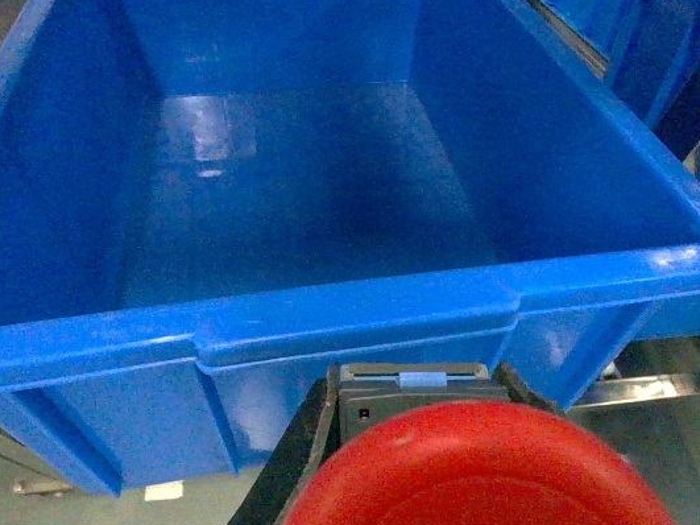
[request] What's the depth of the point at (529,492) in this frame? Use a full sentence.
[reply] Measured from the camera, the point at (529,492) is 6.0 cm away.
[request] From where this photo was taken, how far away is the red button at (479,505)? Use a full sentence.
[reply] The red button at (479,505) appears at a camera distance of 6.0 cm.
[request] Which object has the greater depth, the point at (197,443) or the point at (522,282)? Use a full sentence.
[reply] Measured from the camera, the farther of the point at (197,443) and the point at (522,282) is the point at (197,443).
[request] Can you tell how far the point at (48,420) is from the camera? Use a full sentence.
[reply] The point at (48,420) is at a depth of 22.3 cm.
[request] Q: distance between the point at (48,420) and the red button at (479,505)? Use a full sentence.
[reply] The real-world distance between the point at (48,420) and the red button at (479,505) is approximately 21.9 cm.
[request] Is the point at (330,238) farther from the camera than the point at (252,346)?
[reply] Yes.
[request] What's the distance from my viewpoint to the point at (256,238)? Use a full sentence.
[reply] The point at (256,238) sits 48.3 cm from the camera.
